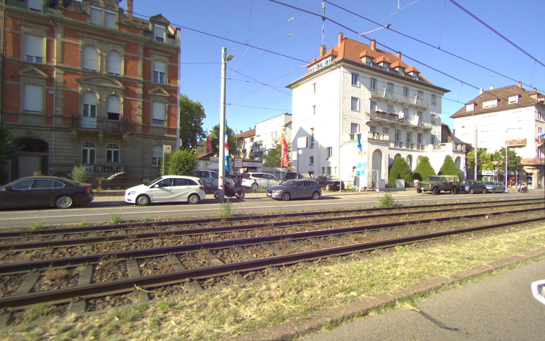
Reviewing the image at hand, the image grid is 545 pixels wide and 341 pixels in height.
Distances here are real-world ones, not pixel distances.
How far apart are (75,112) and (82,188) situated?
37.8 feet

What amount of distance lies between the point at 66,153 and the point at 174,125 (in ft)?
28.2

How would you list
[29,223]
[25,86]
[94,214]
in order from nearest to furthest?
1. [29,223]
2. [94,214]
3. [25,86]

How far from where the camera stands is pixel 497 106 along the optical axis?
57.6m

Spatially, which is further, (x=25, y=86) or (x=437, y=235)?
(x=25, y=86)

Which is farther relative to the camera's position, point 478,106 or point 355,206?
point 478,106

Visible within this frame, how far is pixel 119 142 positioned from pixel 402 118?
3936cm

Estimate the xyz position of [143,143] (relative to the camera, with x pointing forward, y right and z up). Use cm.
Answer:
(2493, -1172, 251)

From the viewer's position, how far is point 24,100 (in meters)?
21.0

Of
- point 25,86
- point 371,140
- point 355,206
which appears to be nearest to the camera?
point 355,206

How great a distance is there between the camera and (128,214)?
1059 cm

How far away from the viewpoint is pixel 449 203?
1598 cm

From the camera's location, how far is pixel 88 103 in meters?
22.9

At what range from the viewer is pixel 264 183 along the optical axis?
27.5 meters

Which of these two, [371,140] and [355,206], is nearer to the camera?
[355,206]

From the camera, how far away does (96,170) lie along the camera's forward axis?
2169 cm

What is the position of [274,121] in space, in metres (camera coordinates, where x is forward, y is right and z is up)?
(67.37, -0.09, 11.85)

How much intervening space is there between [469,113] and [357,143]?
49.3 m

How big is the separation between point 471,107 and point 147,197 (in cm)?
7013

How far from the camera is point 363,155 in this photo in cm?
2916

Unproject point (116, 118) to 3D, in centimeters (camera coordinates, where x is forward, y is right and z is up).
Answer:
(2831, -1601, 529)

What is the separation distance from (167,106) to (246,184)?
10.5m

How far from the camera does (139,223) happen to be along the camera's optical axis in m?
7.80
